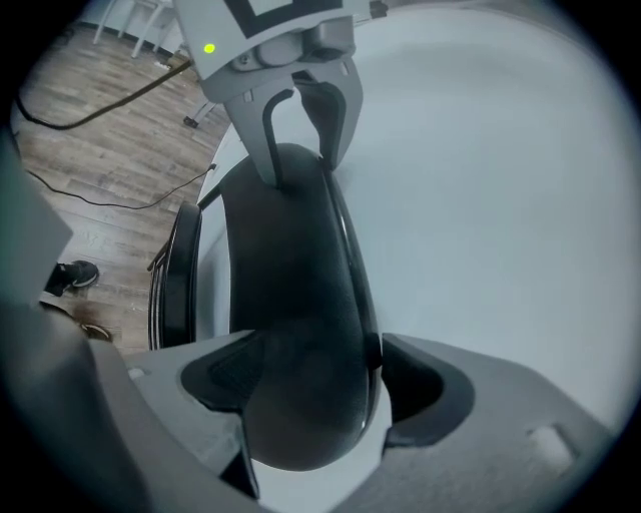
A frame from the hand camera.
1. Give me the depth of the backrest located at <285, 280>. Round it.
The camera is 10 centimeters from the backrest located at <285, 280>.
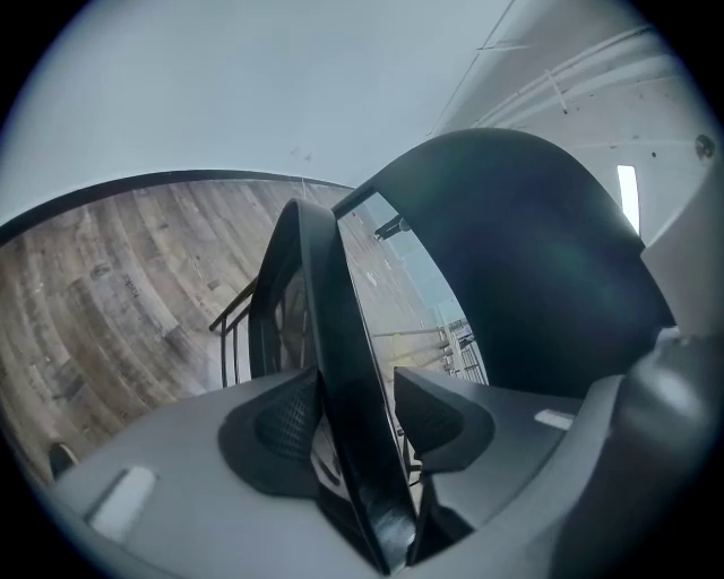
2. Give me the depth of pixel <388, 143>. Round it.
The camera is 205 centimeters from pixel <388, 143>.
